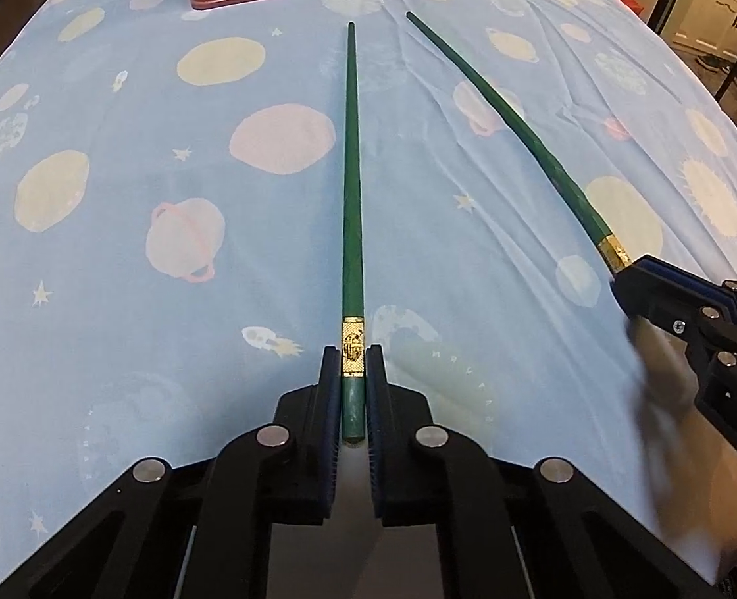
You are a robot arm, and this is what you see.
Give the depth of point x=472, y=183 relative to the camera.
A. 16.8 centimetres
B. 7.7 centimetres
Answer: A
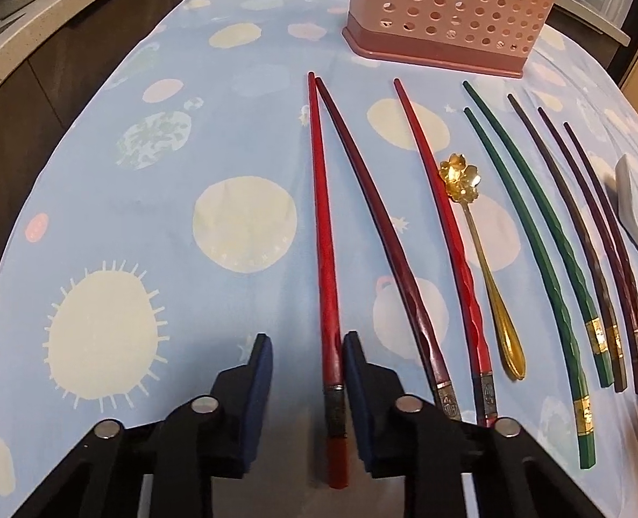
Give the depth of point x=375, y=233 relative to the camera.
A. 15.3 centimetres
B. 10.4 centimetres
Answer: A
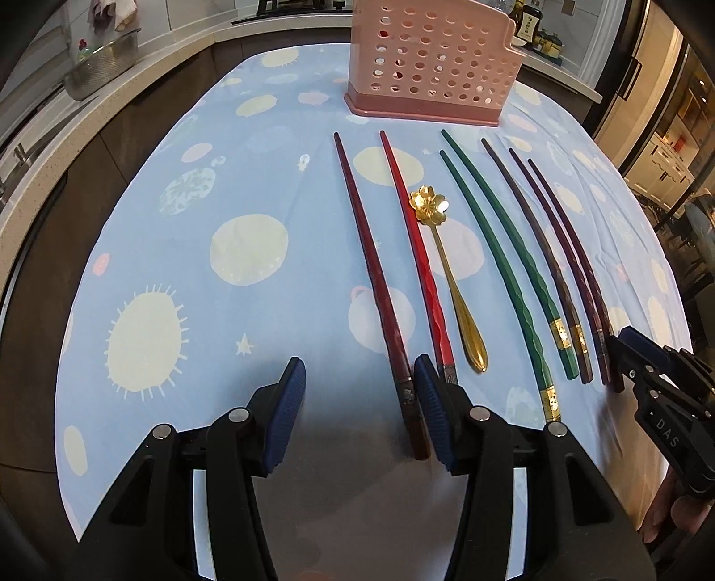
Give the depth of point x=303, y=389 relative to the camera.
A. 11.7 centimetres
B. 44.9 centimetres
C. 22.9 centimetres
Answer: A
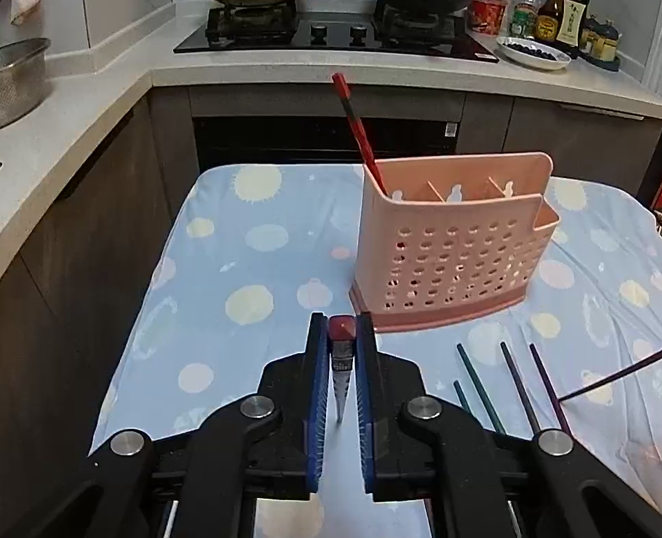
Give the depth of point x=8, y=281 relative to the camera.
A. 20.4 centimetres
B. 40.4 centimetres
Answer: B
